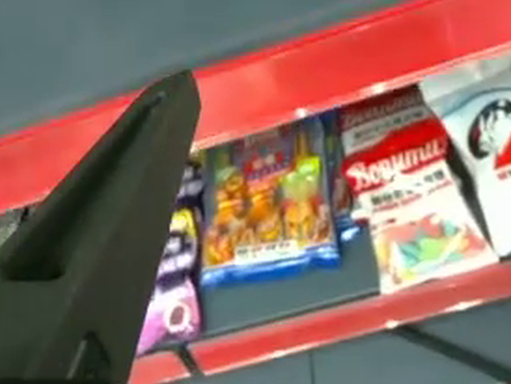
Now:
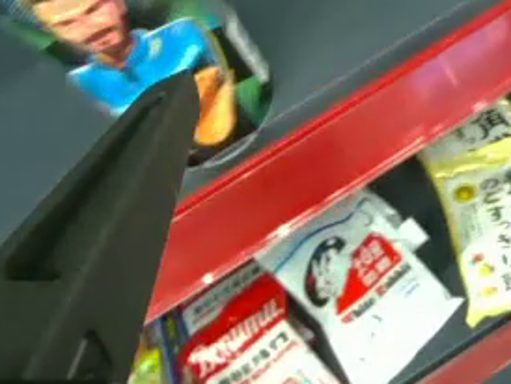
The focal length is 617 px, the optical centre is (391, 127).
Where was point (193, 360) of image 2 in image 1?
[350, 174]
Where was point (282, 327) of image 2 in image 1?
[440, 166]
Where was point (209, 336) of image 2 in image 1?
[369, 157]
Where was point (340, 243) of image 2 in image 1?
[510, 106]
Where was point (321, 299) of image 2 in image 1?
[482, 151]
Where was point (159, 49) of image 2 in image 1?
out of view
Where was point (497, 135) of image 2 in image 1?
out of view
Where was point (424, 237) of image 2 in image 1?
out of view
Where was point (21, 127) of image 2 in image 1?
out of view
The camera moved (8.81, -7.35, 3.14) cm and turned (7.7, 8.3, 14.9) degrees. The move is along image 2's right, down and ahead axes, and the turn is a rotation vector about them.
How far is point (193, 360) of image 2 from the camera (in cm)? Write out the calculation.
In image 1: (350, 174)
Lens distortion: small
Without the rotation = (350, 174) rotated by (-7.7, -8.3, -14.9) degrees = (283, 281)
Shift in x = 283 - 193 = 90 px
Pixels from centre = 283 - 391 = -108 px
Depth = (focal length * move right - pixels from centre * move ahead) / shift = (617 * 8.81 - (-108) * 3.14) / 90 = (5435.77 - (-339.12)) / 90 = 5774.89 / 90 = 64.2 cm
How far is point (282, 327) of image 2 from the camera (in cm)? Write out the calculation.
In image 1: (440, 166)
Lens distortion: small
Without the rotation = (440, 166) rotated by (-7.7, -8.3, -14.9) degrees = (371, 247)
Shift in x = 371 - 282 = 89 px
Pixels from centre = 371 - 391 = -20 px
Depth = (focal length * move right - pixels from centre * move ahead) / shift = (617 * 8.81 - (-20) * 3.14) / 89 = (5435.77 - (-62.8)) / 89 = 5498.57 / 89 = 61.8 cm
